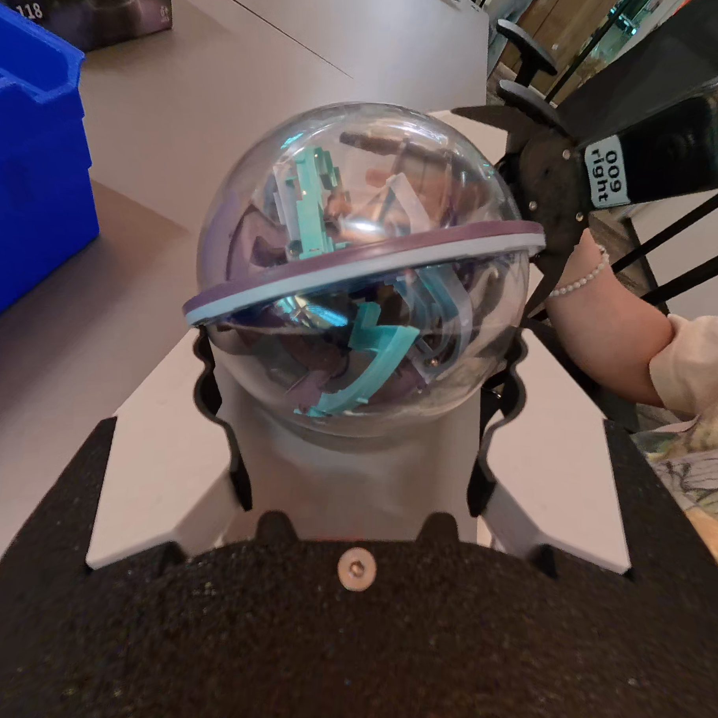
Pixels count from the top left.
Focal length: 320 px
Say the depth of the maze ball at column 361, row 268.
Its depth is about 83 mm.
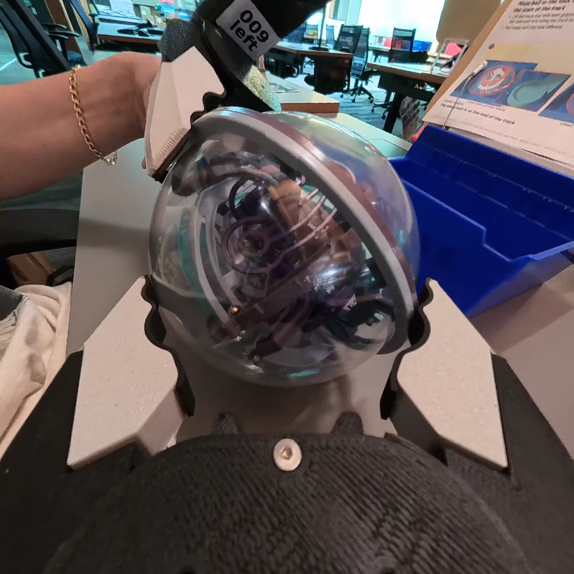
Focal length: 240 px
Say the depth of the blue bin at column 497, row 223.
Its depth is about 331 mm.
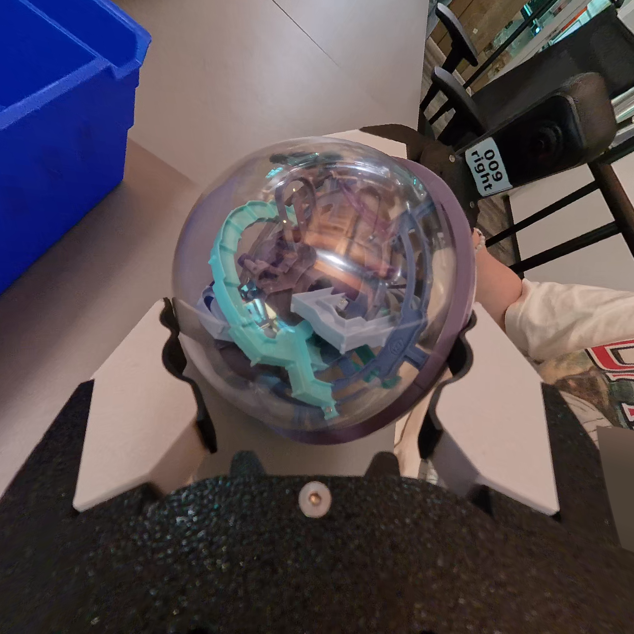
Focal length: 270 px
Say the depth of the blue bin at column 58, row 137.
Its depth is about 118 mm.
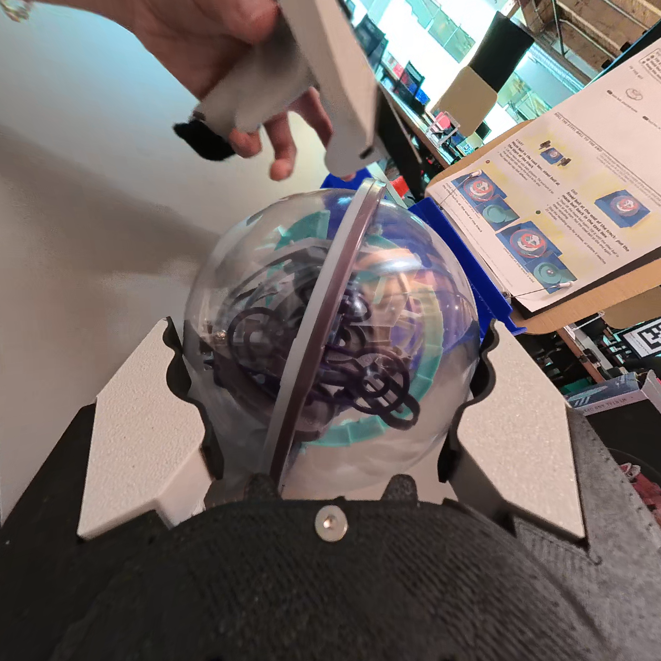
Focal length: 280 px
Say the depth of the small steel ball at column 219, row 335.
Its depth is about 103 mm.
